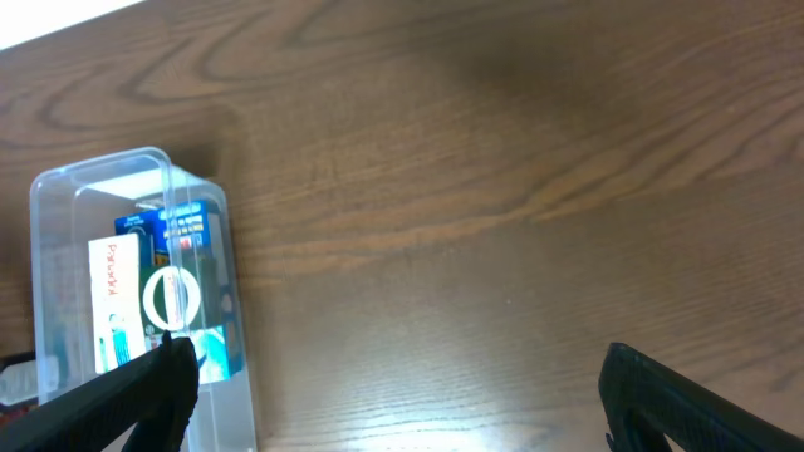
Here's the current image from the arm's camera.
Input: Tell me the gap between the fingertips and the container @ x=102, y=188. Give it in millimetres. Just the number.
Output: 409
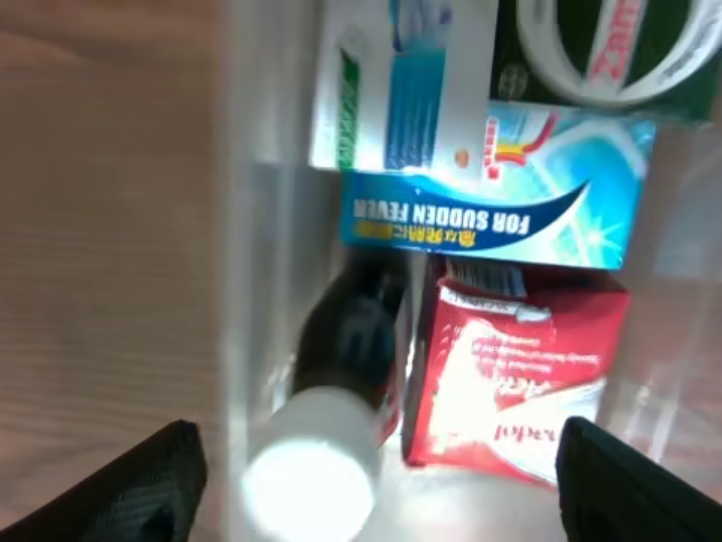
Input: Tell me the gap between the fingertips and the white cap. Give it in millimetres. Just the number.
Output: 21
